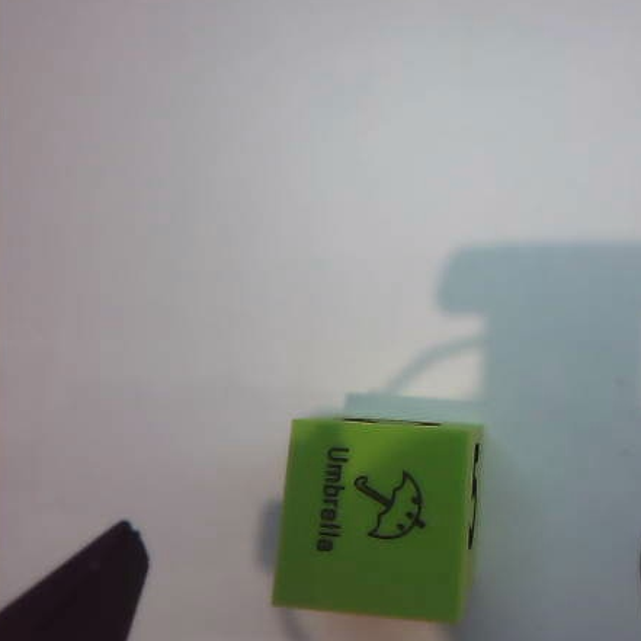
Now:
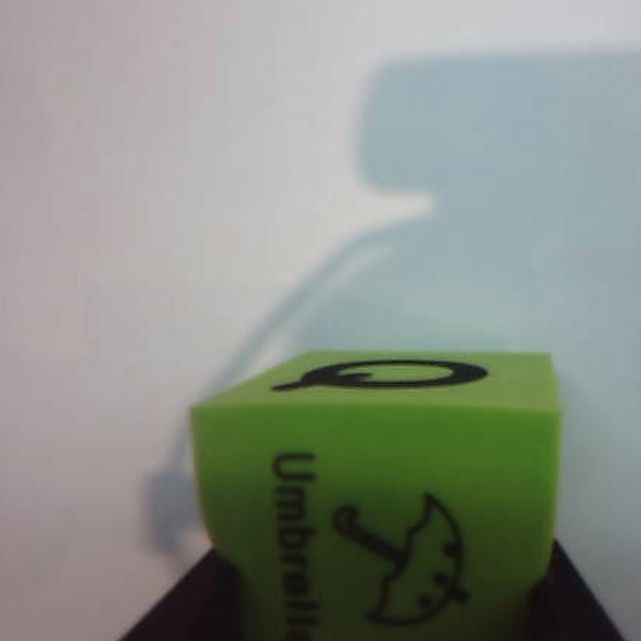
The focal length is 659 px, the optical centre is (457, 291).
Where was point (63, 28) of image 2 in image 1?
[144, 194]
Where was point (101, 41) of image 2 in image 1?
[167, 202]
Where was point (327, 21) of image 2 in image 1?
[303, 193]
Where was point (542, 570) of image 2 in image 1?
on the gripper
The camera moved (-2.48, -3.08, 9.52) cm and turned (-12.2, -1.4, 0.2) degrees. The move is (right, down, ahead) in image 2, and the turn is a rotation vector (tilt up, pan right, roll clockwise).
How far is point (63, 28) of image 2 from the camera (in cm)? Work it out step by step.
Match in image 1: (144, 194)
Lens distortion: small
Without the rotation = (144, 194) rotated by (12.2, 1.4, -0.2) degrees = (146, 47)
Shift in x = 146 − 63 = 83 px
Pixels from centre = 146 − 457 = -311 px
Depth = (focal length × move right − pixels from centre × move ahead) / shift = (659 × (-2.48) − (-311) × 9.52) / 83 = (-1634.32 − (-2960.72)) / 83 = 1326.4 / 83 = 16.0 cm
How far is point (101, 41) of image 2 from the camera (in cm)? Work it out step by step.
Match in image 1: (167, 202)
Lens distortion: small
Without the rotation = (167, 202) rotated by (12.2, 1.4, -0.2) degrees = (171, 55)
Shift in x = 171 − 101 = 70 px
Pixels from centre = 171 − 457 = -286 px
Depth = (focal length × move right − pixels from centre × move ahead) / shift = (659 × (-2.48) − (-286) × 9.52) / 70 = (-1634.32 − (-2722.72)) / 70 = 1088.4 / 70 = 15.5 cm
